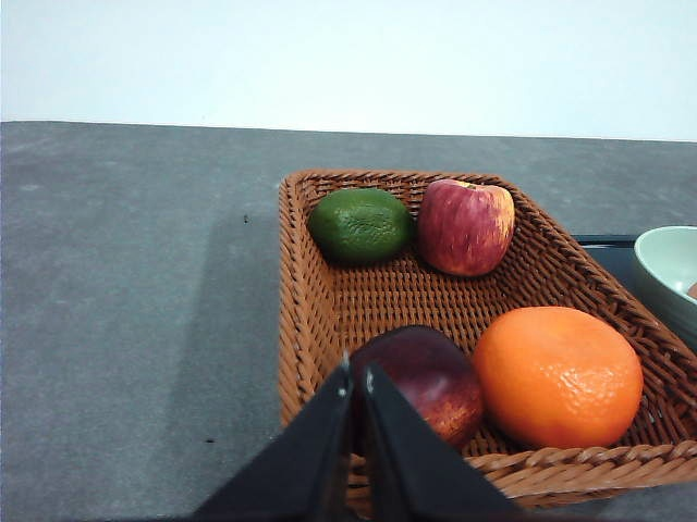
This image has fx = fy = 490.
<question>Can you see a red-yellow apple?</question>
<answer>yes</answer>
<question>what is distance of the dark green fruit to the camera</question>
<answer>approximately 14.0 inches</answer>
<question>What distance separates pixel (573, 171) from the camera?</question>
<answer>approximately 25.7 inches</answer>
